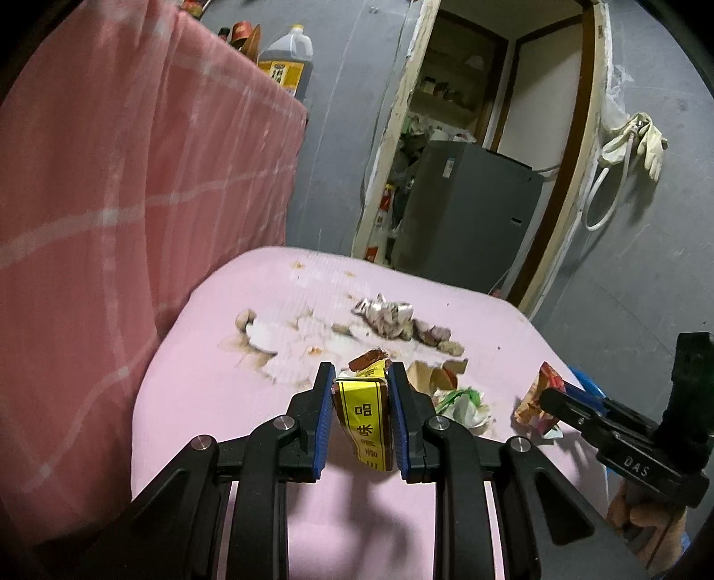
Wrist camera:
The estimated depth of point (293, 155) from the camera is 52.9 centimeters.
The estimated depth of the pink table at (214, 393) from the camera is 15.5 centimeters.
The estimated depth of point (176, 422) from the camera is 13.0 centimeters.
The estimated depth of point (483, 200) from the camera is 108.0 centimeters.
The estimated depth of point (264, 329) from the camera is 21.6 centimeters.
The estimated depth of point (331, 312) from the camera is 27.4 centimeters.
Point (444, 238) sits 116.7 centimeters from the camera.
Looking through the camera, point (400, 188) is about 163.5 centimeters away.
